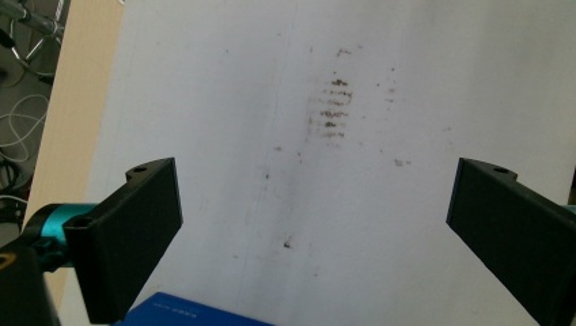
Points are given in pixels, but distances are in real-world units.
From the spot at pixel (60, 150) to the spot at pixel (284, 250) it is 31 cm.
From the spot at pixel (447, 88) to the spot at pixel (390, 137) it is 8 cm.
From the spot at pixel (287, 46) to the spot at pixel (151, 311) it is 31 cm.
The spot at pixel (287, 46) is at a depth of 32 cm.
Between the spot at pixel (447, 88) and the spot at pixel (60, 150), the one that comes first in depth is the spot at pixel (447, 88).
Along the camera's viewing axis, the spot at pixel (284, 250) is 31 cm out.
